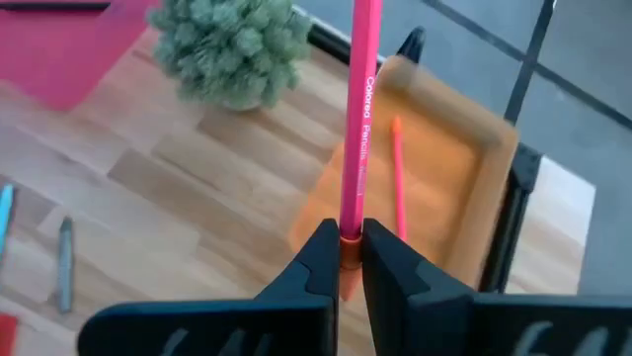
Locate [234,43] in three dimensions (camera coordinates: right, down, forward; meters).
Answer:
(-0.074, -0.115, 0.270)

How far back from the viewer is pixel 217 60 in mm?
274

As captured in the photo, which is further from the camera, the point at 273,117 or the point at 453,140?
the point at 453,140

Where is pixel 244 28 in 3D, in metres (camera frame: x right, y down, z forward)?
(-0.065, -0.125, 0.265)

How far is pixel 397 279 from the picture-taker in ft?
0.216

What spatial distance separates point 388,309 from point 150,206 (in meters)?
0.330

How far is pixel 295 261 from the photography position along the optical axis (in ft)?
0.241

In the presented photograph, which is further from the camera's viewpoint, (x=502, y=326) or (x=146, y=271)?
(x=146, y=271)

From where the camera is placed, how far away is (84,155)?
1.096ft

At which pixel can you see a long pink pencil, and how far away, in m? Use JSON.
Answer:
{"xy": [360, 118], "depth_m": 0.091}

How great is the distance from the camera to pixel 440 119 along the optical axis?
0.431m

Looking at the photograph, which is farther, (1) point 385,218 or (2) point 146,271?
(1) point 385,218

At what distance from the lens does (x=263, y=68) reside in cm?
29.0

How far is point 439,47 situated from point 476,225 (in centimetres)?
153.8

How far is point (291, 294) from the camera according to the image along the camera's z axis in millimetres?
60

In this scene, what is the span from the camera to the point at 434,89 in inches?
15.64

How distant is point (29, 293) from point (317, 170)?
30.3 centimetres

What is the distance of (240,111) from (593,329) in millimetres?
386
